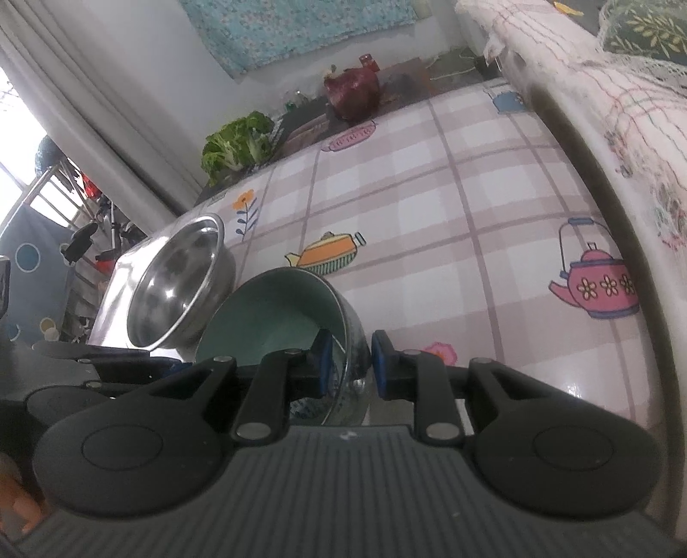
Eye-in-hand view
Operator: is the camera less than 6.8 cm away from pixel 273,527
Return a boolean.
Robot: true
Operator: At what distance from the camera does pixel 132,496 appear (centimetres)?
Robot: Its depth is about 3.1 cm.
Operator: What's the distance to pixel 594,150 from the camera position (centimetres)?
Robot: Its depth is about 17.7 cm.
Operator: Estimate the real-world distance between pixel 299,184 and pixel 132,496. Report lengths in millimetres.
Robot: About 352 mm.
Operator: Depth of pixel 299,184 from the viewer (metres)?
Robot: 0.359 m.
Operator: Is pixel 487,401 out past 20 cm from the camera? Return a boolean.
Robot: false
